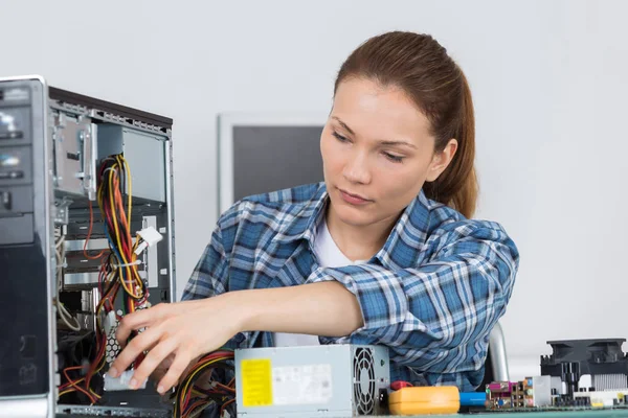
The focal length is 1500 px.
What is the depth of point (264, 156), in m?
3.75
